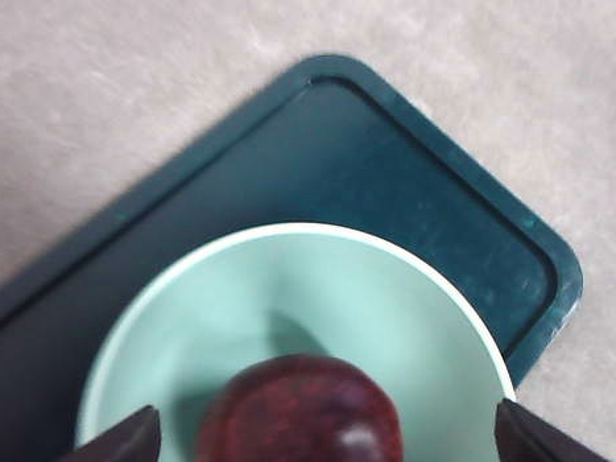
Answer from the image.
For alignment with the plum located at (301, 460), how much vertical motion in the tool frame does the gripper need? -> Nudge it 1.2 inches down.
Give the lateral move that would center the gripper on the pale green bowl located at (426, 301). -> Best guess: 1.2 inches to the right.
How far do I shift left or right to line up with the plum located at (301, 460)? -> Something like 0.3 inches to the left.
